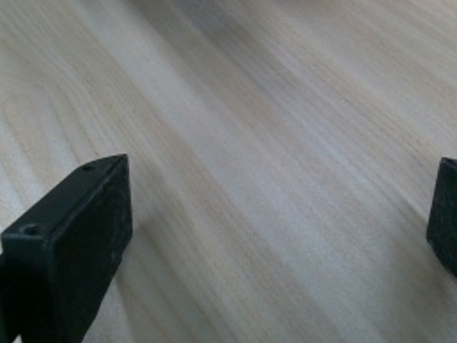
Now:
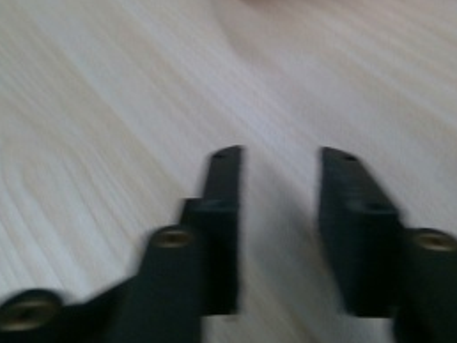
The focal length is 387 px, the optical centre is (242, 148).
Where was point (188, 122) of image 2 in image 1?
[191, 71]
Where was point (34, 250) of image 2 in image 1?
[4, 186]
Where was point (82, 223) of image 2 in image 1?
[62, 162]
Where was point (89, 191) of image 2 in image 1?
[74, 131]
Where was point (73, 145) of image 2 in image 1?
[62, 83]
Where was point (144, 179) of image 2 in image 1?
[137, 123]
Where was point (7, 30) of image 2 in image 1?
out of view
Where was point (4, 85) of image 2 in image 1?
out of view
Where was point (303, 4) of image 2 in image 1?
out of view
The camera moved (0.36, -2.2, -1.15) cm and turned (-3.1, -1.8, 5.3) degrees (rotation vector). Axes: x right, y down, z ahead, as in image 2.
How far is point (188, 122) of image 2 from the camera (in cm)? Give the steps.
In image 1: (191, 71)
Lens distortion: small
With the camera's turn undone = (191, 71) rotated by (3.1, 1.8, -5.3) degrees = (195, 54)
Parallax in y = 54 - 122 = -68 px
Pixels from centre = 54 - 148 = -94 px
Depth = (focal length * move down - pixels from centre * move ahead) / parallax = (387 * (-2.2) - (-94) * (-1.15)) / (-68) = (-851.4 - 108.1) / (-68) = -959.5 / (-68) = 14.1 cm
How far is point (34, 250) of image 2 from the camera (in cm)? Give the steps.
In image 1: (4, 186)
Lens distortion: small
With the camera's turn undone = (4, 186) rotated by (3.1, 1.8, -5.3) degrees = (25, 185)
Parallax in y = 185 - 250 = -65 px
Pixels from centre = 185 - 148 = 37 px
Depth = (focal length * move down - pixels from centre * move ahead) / parallax = (387 * (-2.2) - 37 * (-1.15)) / (-65) = (-851.4 - (-42.55)) / (-65) = -808.85 / (-65) = 12.4 cm
